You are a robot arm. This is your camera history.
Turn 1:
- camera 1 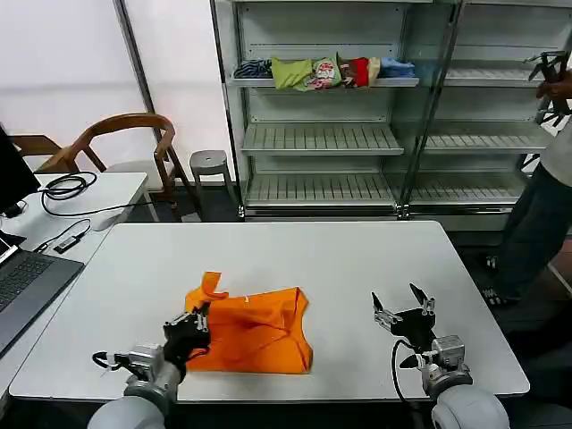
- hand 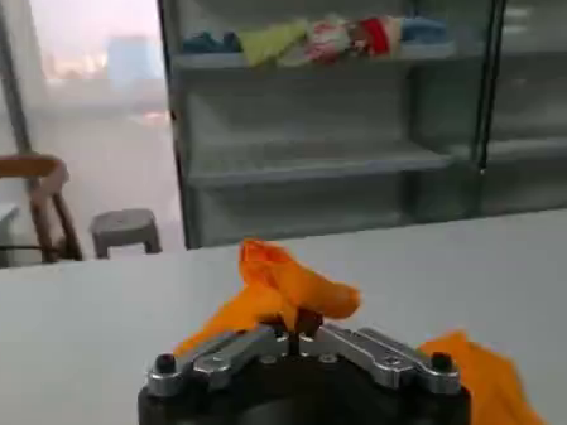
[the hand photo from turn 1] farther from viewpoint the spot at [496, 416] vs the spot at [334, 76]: The spot at [334, 76].
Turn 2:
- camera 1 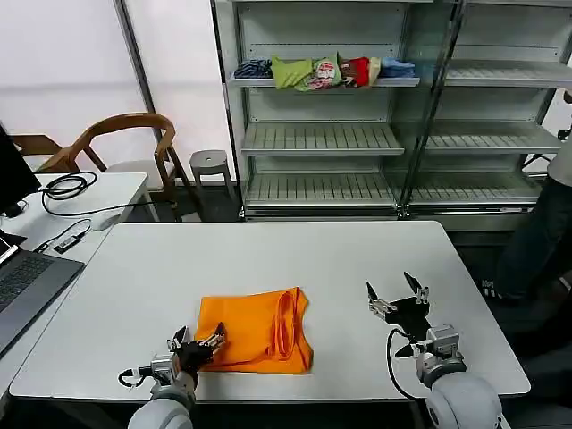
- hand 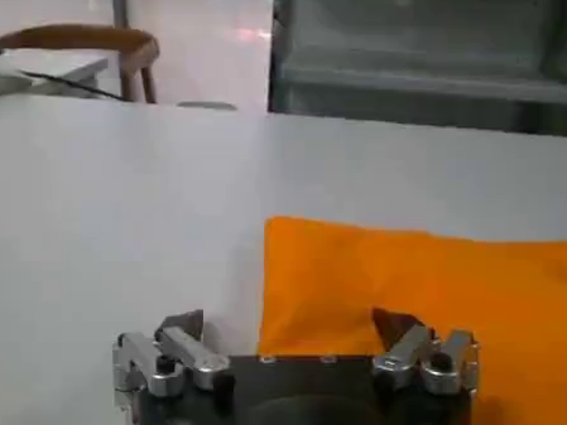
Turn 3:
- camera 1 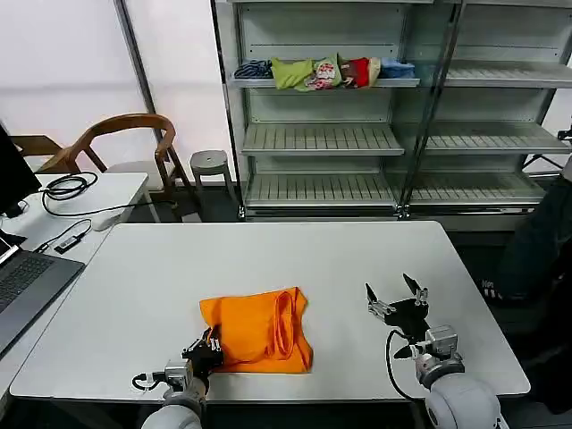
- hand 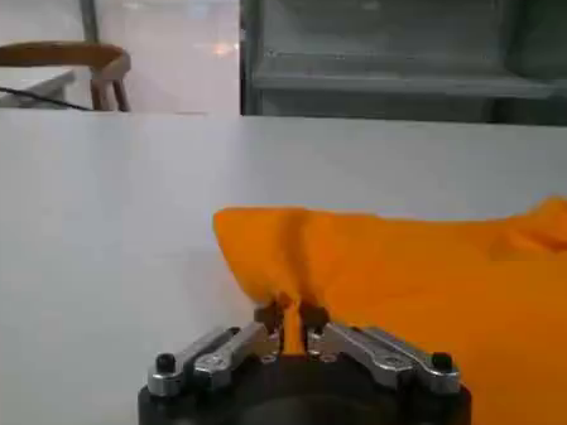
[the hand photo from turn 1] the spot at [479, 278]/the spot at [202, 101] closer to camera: The spot at [479, 278].
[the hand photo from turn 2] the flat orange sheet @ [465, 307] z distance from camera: 0.25 meters.
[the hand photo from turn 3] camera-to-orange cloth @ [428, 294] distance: 0.24 meters.
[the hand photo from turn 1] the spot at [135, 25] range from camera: 1.67 meters.
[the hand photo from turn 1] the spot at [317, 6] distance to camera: 1.59 meters.
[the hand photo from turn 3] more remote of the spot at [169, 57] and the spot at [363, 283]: The spot at [169, 57].
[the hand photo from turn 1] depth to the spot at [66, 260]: 1.57 meters.
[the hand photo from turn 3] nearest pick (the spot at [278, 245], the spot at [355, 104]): The spot at [278, 245].
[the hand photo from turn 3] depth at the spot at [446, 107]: 1.62 meters.
